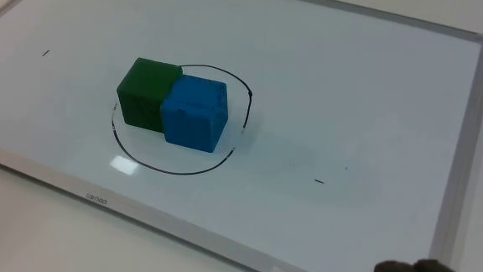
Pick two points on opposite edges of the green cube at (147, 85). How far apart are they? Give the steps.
Real size: about 6.7 cm
Endpoints: (134, 125), (156, 61)
Size in the image = sqrt((156 - 134)^2 + (125 - 61)^2) = 68 px
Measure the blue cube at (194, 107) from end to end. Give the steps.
Real size: about 6.7 cm
Endpoints: (186, 146), (201, 78)
Size in the image = sqrt((201 - 186)^2 + (146 - 78)^2) = 70 px
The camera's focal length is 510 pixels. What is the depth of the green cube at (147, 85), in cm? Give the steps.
Distance = focal length * real size / size in the image = 510 * 6.7 / 68 = 50.2 cm
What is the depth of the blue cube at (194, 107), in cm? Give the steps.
Distance = focal length * real size / size in the image = 510 * 6.7 / 70 = 48.8 cm
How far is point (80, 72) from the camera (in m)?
0.585
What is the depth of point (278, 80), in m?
0.562
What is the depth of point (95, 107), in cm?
54.8
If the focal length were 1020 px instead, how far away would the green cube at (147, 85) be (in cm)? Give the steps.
Distance = focal length * real size / size in the image = 1020 * 6.7 / 68 = 100.5 cm
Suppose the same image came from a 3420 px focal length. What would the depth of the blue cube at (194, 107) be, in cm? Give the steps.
Distance = focal length * real size / size in the image = 3420 * 6.7 / 70 = 327.3 cm
